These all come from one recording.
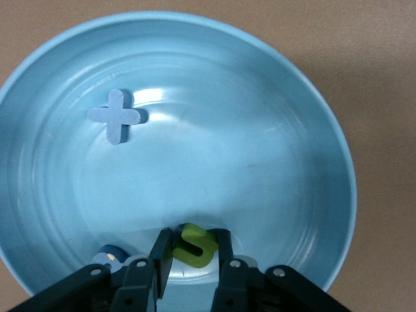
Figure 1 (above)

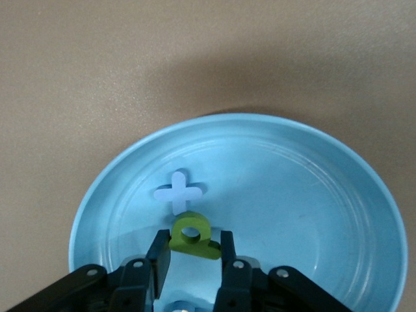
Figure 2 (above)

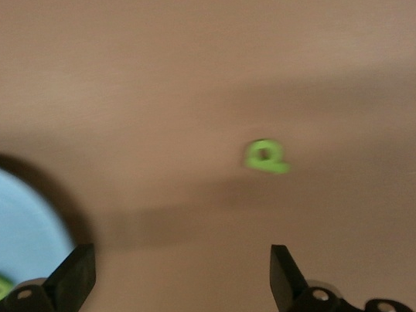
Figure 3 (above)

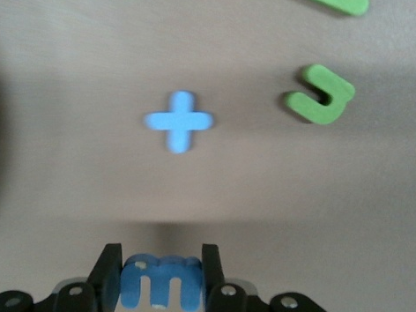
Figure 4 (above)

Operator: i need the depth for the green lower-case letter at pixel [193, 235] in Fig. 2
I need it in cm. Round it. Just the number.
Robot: 16
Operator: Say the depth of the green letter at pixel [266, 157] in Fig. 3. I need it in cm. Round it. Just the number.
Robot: 25
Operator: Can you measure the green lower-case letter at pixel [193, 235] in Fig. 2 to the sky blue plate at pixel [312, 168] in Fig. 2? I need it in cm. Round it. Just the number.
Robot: 8
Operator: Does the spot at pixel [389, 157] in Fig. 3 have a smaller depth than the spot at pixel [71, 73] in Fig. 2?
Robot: Nope.
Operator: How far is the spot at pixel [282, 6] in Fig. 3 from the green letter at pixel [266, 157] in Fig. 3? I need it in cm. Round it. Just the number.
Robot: 12
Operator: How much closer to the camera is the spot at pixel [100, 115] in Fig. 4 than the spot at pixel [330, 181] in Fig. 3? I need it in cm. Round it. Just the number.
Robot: 9
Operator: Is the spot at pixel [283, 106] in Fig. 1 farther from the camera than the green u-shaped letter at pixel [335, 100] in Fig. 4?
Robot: Nope.
